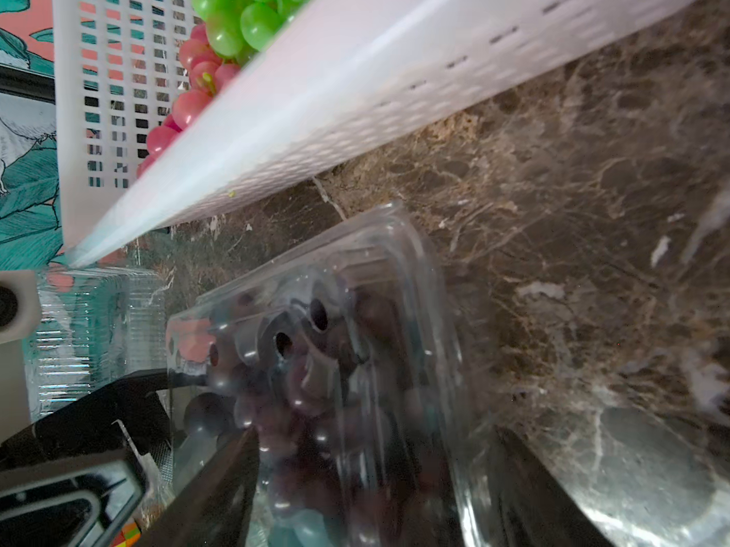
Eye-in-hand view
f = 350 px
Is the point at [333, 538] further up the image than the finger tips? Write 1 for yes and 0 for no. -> 0
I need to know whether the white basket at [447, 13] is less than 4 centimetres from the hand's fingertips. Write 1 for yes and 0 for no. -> 0
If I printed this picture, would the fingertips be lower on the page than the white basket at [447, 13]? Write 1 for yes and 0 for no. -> 1
